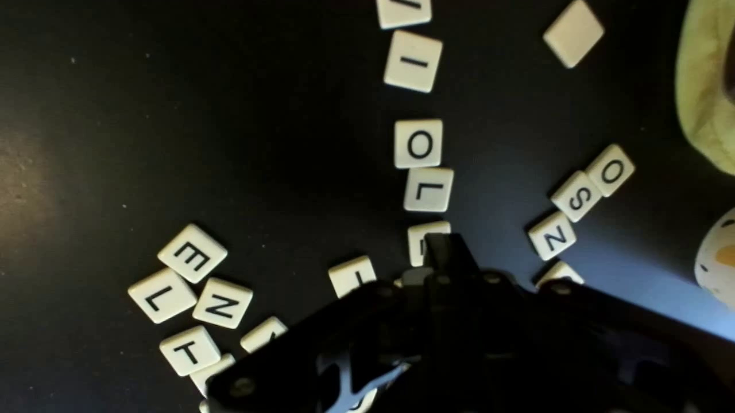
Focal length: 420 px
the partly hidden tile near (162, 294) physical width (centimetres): 2.1
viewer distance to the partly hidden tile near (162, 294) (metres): 0.171
